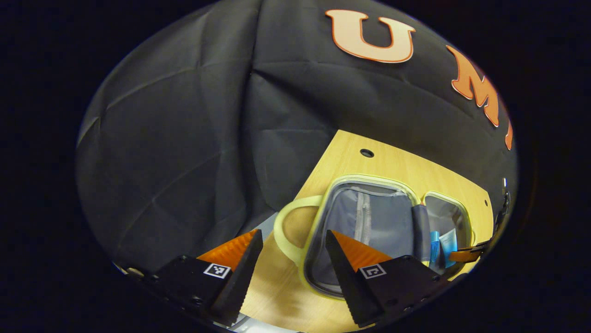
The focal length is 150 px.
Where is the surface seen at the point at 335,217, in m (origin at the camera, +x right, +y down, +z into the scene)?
(0.084, 0.113, 0.284)

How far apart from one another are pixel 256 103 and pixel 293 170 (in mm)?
446

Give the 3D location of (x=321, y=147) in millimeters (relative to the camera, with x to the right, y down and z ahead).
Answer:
(133, -123, 723)

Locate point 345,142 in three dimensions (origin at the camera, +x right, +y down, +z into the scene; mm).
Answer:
(211, -128, 590)

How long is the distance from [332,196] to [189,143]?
1.776ft

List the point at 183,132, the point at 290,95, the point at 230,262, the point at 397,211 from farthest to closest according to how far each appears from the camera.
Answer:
the point at 290,95, the point at 183,132, the point at 397,211, the point at 230,262

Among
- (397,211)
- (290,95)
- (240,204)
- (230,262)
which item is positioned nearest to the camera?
(230,262)

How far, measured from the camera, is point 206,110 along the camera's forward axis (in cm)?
46.3

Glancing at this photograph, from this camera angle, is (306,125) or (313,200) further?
(306,125)

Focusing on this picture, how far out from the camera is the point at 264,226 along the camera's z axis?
1.03 meters

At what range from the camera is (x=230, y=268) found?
0.06 m

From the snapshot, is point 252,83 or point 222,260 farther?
point 252,83

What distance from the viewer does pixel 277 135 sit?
0.71 metres

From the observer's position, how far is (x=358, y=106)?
50.0 centimetres

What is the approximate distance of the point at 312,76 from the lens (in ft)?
1.55

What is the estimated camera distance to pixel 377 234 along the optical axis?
0.24 m

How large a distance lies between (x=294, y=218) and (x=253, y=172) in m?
0.61

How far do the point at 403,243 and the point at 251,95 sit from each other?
0.81 meters

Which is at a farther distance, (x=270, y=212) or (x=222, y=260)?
(x=270, y=212)

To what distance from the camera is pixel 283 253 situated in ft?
0.75

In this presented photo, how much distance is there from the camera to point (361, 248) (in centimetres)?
9.6

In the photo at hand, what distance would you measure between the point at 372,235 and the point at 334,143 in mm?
441

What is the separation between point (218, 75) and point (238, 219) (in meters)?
0.89
